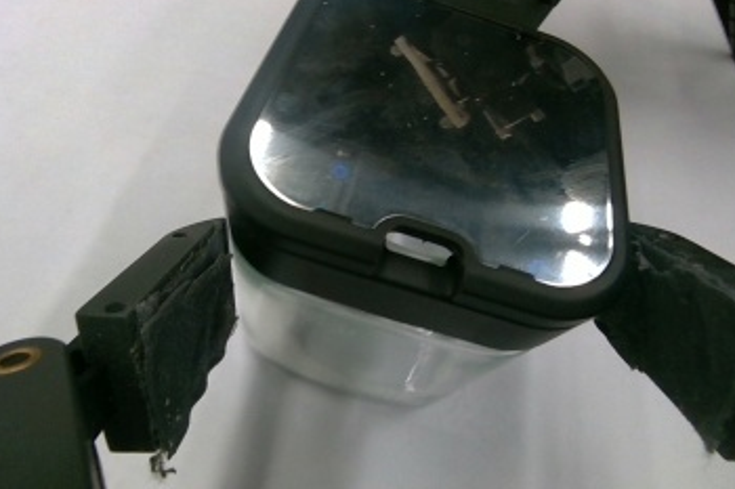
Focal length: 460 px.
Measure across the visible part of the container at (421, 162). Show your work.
True size ≈ 6.5 cm
Edges: (221, 150), (625, 257)
Size in the image = √((625 - 221)² + (257 - 150)²) = 418 px
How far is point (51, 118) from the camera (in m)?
0.172
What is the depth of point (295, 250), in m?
0.072
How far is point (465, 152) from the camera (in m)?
0.083
